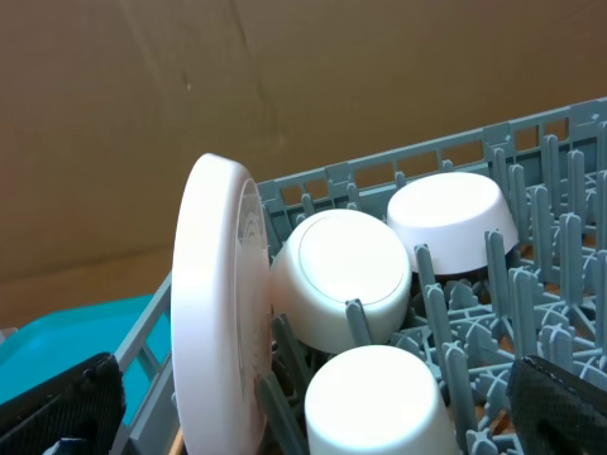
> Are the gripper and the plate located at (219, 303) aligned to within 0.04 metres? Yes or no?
No
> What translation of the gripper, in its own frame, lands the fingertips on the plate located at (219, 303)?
Left: 0.043 metres; down: 0.036 metres; forward: 0.079 metres
